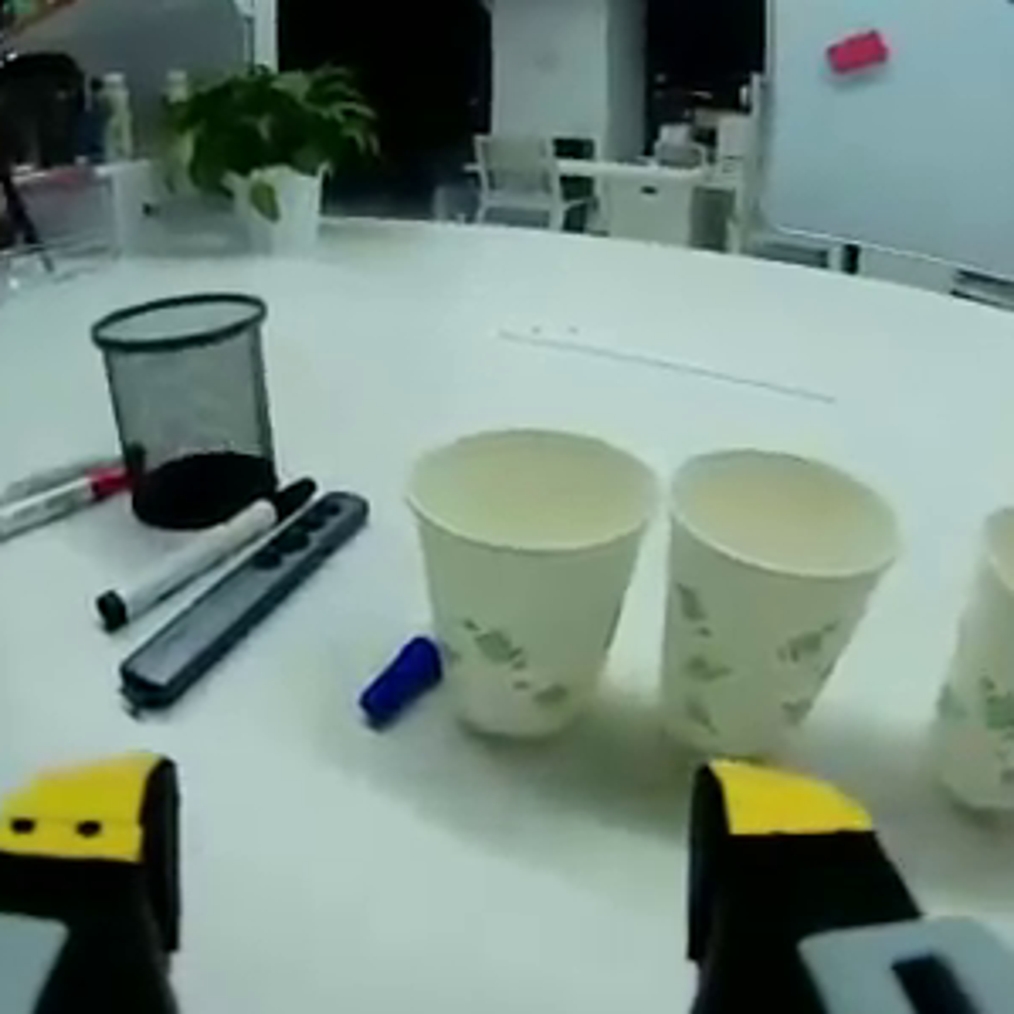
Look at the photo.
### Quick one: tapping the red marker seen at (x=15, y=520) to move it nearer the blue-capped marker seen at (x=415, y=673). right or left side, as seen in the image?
left

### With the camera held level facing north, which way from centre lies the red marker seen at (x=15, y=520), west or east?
west

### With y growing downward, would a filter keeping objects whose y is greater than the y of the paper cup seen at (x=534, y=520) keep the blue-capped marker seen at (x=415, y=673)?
yes

